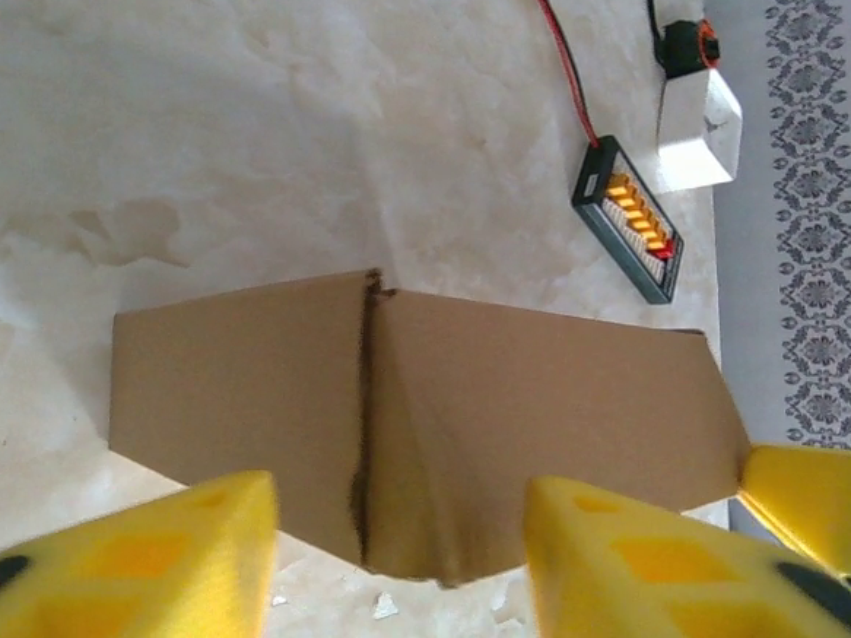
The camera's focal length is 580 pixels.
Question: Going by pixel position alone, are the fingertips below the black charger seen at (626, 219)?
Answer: Yes

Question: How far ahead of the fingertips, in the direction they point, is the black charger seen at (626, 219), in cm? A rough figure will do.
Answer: 36 centimetres

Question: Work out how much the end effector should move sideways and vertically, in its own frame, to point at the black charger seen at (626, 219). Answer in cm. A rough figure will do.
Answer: Right by 18 centimetres / down by 7 centimetres

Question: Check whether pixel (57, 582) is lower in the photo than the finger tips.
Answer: Yes

